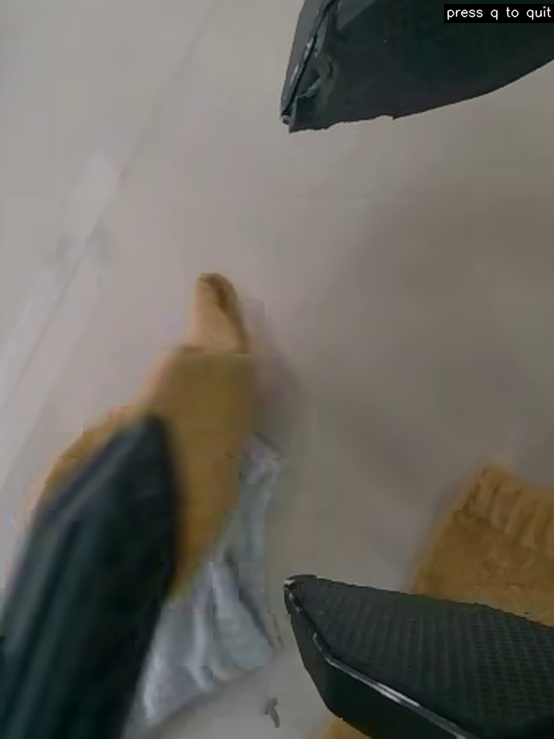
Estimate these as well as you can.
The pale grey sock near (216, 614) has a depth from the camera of 20.8 cm.
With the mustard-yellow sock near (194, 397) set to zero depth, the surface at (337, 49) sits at -6.6 cm.
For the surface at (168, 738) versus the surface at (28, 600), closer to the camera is the surface at (28, 600).
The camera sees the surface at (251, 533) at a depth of 20.5 cm.
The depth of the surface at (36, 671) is 11.1 cm.
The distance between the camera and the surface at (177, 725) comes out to 21.0 cm.
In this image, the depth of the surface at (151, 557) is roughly 12.4 cm.
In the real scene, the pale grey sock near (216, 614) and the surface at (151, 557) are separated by 9.6 cm, point to point.
